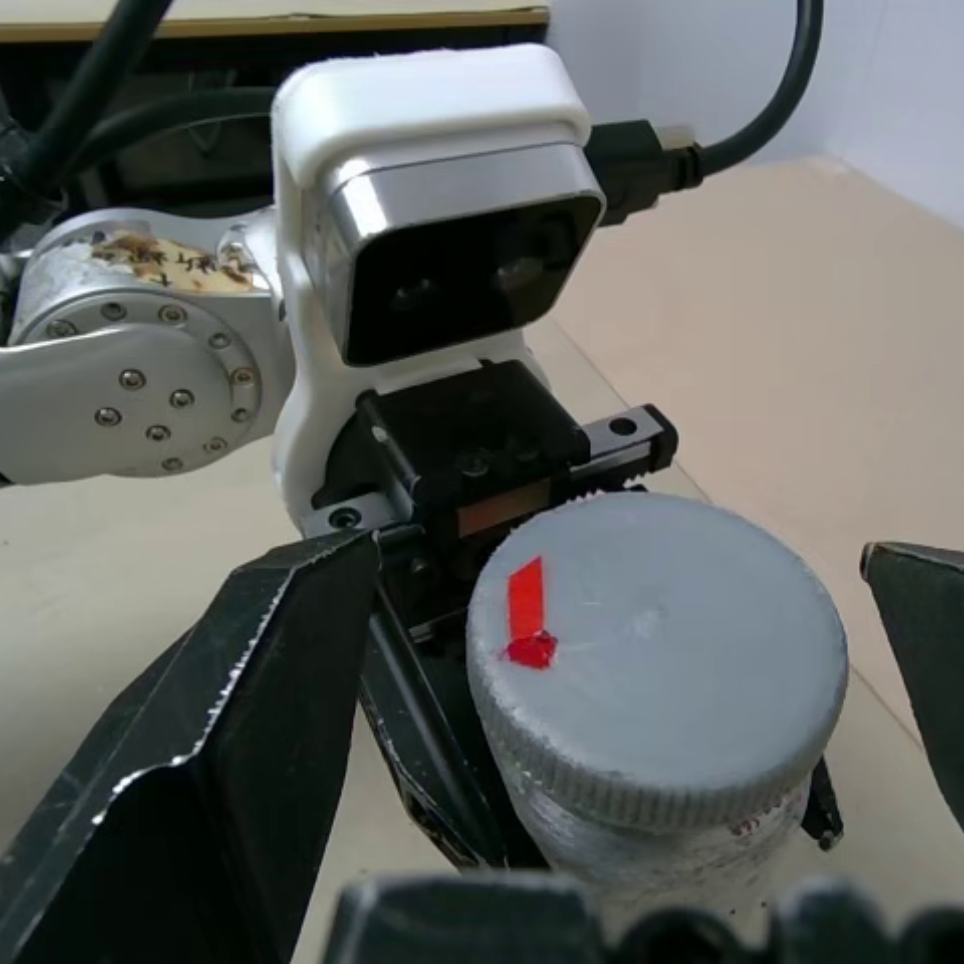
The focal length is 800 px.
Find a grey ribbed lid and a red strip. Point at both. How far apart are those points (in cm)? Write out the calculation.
Grey ribbed lid: pixel (683, 703), depth ≈ 9.2 cm
Red strip: pixel (531, 647), depth ≈ 9.7 cm
Offset in the image plane ≈ 1.9 cm
Depth offset = 9.7 − 9.2 = 0.5 cm
Distance = √(offset in the image plane² + depth offset²) = √(1.9² + 0.5²) = 2.0 cm
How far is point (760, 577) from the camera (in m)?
0.105
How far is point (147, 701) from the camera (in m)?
0.062
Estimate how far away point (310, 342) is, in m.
0.145
